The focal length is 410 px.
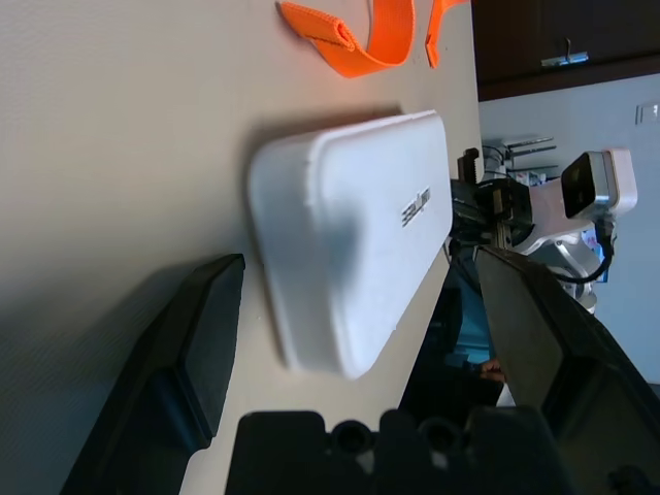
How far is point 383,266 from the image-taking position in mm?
174

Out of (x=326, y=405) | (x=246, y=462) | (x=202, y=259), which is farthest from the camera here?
(x=326, y=405)

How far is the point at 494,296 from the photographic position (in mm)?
115

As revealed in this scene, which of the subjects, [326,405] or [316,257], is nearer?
[316,257]

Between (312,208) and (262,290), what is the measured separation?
40mm

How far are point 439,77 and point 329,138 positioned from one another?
301mm

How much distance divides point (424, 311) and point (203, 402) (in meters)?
0.314

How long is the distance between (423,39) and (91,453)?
0.354 meters

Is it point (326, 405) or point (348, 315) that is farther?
point (326, 405)

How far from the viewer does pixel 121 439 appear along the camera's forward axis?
0.065 meters

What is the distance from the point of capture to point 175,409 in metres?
0.081

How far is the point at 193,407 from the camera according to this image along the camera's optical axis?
83 mm

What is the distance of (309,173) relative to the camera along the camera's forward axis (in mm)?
130

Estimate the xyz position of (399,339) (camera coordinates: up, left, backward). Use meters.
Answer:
(-0.066, -0.050, -0.305)

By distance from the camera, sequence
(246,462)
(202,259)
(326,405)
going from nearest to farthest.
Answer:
1. (246,462)
2. (202,259)
3. (326,405)

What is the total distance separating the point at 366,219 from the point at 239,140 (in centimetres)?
5.5

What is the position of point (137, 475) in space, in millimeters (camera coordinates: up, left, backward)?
(-38, 33, -68)

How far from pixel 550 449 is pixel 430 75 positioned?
35.3 cm

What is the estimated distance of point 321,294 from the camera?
0.143 metres

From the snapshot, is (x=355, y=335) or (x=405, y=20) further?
(x=405, y=20)

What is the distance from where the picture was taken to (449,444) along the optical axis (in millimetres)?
66

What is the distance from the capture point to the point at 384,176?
6.93 inches

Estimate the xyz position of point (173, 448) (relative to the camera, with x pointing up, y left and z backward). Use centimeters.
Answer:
(-3.9, 3.2, -8.1)
